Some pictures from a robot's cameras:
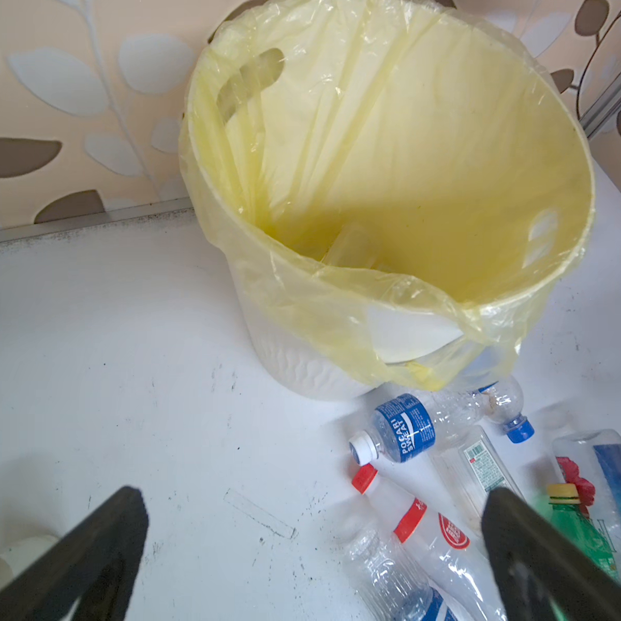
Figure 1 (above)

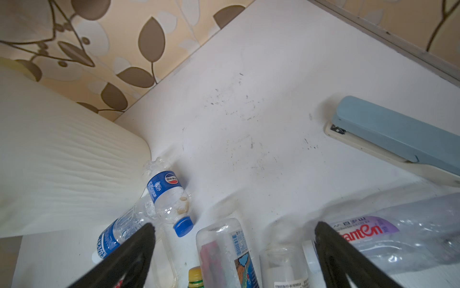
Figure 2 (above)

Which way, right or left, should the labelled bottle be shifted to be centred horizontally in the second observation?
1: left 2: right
1
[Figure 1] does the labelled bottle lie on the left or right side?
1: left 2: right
2
